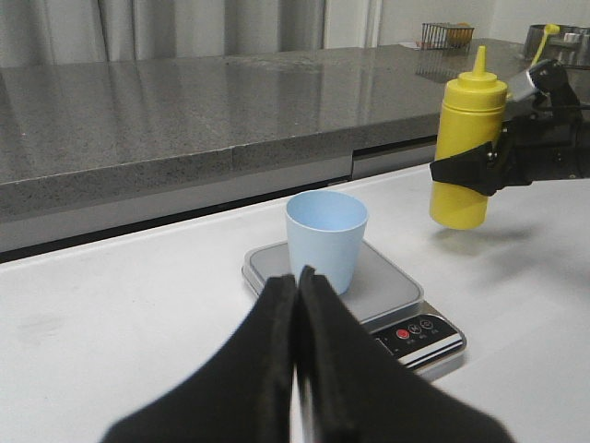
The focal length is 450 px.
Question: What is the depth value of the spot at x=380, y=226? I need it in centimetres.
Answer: 62.0 centimetres

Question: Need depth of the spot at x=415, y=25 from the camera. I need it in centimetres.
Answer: 147.9 centimetres

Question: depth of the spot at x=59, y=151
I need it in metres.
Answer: 0.563 metres

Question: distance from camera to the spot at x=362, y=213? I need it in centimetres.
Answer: 41.7 centimetres

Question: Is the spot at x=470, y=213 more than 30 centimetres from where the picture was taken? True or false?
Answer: True

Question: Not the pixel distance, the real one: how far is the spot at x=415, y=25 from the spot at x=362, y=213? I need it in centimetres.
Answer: 125.4 centimetres

